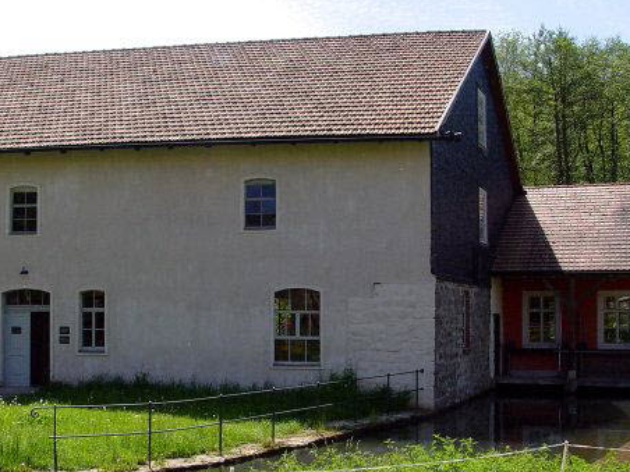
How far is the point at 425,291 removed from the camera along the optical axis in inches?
829

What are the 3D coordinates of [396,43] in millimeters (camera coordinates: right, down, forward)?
(2084, -4936, 26116)

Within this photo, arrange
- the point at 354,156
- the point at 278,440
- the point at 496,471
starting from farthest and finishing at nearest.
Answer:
the point at 354,156 → the point at 278,440 → the point at 496,471

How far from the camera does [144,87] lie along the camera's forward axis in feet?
83.6

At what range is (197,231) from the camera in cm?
2246

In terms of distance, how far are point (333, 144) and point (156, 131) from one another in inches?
162

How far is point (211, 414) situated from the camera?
18.2 meters

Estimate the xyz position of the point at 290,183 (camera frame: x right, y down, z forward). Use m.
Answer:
(-0.55, -1.16, 22.09)

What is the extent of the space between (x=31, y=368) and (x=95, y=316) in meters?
2.12

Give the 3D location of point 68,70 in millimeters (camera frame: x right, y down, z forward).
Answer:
(-6805, -4581, 27524)

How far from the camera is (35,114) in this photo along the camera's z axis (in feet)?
80.8

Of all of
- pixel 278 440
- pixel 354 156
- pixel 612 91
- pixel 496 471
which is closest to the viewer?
pixel 496 471

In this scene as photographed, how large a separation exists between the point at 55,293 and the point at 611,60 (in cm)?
3359

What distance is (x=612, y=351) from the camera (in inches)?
1061

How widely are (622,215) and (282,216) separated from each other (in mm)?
10978

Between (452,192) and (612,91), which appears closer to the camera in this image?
(452,192)

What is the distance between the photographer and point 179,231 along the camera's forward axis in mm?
22550

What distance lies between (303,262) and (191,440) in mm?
7514

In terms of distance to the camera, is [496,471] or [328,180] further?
[328,180]

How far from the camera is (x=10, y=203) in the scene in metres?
23.6

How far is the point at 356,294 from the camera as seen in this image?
21.4m

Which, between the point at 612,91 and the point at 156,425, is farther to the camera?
the point at 612,91

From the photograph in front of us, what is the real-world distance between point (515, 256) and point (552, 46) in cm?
2303
